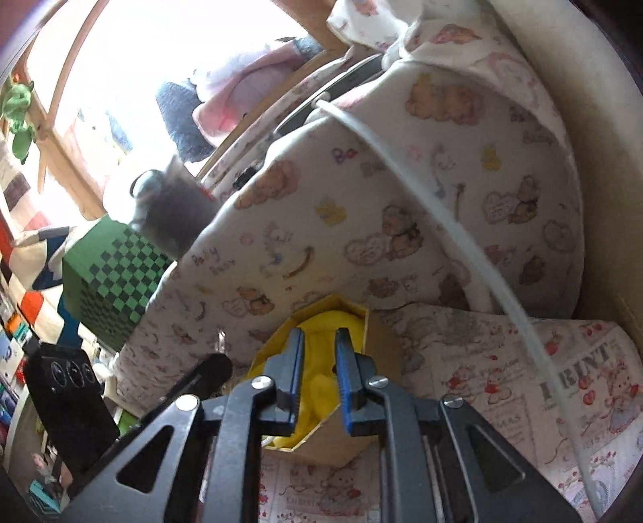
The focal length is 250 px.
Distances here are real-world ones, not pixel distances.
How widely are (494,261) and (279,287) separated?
167mm

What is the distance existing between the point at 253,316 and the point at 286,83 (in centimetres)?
25.4

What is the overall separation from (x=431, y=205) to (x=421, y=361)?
11.9 cm

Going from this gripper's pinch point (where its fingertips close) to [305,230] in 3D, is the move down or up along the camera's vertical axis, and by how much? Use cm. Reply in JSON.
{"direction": "up", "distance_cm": 6.1}

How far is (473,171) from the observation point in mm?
113

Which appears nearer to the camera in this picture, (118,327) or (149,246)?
(118,327)

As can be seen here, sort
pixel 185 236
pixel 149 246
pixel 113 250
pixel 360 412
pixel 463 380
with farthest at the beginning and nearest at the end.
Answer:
pixel 149 246, pixel 113 250, pixel 185 236, pixel 463 380, pixel 360 412

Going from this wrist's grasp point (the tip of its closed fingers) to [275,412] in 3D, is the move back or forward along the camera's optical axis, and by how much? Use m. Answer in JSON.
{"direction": "back", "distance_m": 0.061}

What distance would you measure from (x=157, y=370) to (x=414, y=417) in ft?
1.50

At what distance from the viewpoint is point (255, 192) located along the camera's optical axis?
0.14m

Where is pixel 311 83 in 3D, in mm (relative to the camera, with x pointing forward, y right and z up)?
(181, -8, 175)

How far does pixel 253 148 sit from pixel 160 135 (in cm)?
57.2

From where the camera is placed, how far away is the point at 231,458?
0.04 m

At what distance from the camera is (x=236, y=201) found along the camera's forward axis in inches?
5.69

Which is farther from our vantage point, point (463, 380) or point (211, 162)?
point (211, 162)

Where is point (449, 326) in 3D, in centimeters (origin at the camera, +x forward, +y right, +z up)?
(15.2, 9.0, -3.8)

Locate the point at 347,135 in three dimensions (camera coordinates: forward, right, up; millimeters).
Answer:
(114, 14, 70)

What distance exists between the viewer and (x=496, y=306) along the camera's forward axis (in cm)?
14.4

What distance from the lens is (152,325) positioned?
25.2 cm

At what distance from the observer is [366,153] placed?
12.0 centimetres

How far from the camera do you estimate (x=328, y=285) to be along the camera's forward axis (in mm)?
179

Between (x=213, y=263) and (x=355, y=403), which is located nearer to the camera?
(x=355, y=403)

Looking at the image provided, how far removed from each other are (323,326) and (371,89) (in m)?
0.16

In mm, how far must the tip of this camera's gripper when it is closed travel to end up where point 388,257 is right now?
68

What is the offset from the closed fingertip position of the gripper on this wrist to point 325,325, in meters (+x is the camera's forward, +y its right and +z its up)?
(0.051, 0.003, -0.004)

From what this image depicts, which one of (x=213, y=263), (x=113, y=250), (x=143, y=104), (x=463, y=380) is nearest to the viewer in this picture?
(x=463, y=380)

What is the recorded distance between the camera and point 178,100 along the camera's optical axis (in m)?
0.44
